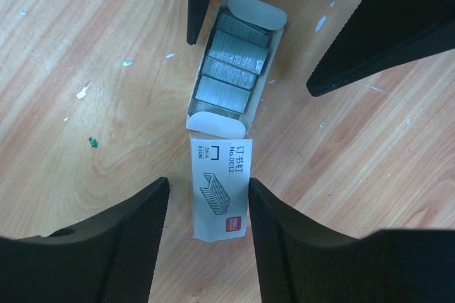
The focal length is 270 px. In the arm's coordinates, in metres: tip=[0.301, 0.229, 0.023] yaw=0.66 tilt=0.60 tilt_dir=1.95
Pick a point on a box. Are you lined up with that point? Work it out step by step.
Box: at (220, 144)
Where the gripper would land if lowered vertically: (206, 185)
Offset right in the picture ≈ 0.005 m
Offset up in the picture ≈ 0.026 m
Picture right, in the arm's axes = (cos(yaw), sin(yaw)) = (cos(0.66), sin(0.66)) = (0.790, 0.613)
Picture up, in the arm's axes = (-sin(yaw), cos(yaw)) = (-0.613, 0.790)
Move = offset right * picture right + offset up * picture up = 0.005 * (0.790, 0.613) + 0.026 * (-0.613, 0.790) = (-0.012, 0.024) m
Goal = tip + move = (0.301, 0.229) + (-0.012, 0.024) = (0.289, 0.253) m
Length of the move = sqrt((-0.012)^2 + 0.024^2) = 0.027 m
Lined up (within 0.02 m)? 0.027 >= 0.02, so no
